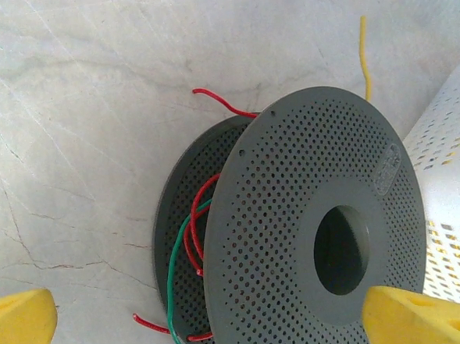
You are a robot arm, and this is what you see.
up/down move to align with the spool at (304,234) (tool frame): Down: 2.4 centimeters.
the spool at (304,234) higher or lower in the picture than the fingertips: Higher.
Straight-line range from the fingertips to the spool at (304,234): 9.2 centimeters.
